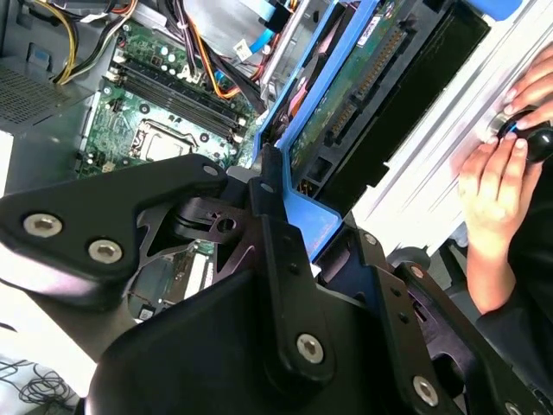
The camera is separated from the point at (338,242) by 132 mm.
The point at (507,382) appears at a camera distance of 85 mm.
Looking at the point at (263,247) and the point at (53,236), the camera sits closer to the point at (53,236).
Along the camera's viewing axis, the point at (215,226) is 113 mm out.
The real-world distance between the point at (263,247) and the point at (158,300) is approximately 346 mm.
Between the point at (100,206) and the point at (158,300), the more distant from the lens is the point at (158,300).
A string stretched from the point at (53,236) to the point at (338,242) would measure 95 mm.
